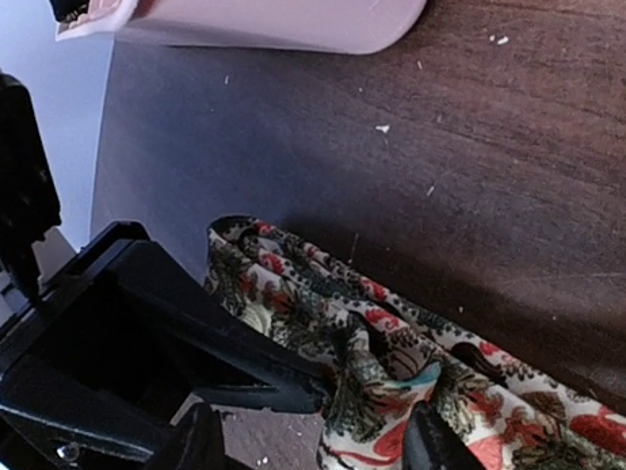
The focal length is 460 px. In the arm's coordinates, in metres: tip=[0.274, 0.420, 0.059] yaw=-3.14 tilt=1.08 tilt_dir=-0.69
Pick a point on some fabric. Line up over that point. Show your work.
Fabric: pixel (557, 449)
Going straight down, the gripper lands at: (368, 409)
Offset right in the image ≈ 0.041 m
Offset up in the image ≈ -0.008 m
Image right, in the arm's axes = (cos(yaw), sin(yaw)) = (cos(-3.14), sin(-3.14)) = (-1.000, -0.002)
Image up, in the arm's axes = (-sin(yaw), cos(yaw)) = (0.002, -1.000)
Move = offset right × image right + offset up × image up = 0.041 × (-1.000, -0.002) + (-0.008) × (0.002, -1.000) = (-0.041, 0.008) m
Target = tip + move = (0.274, 0.420) + (-0.041, 0.008) = (0.233, 0.428) m
Length of the move = √((-0.041)² + 0.008²) = 0.042 m
Lined up before the move (within 0.02 m)? 0.042 ≥ 0.02, so no
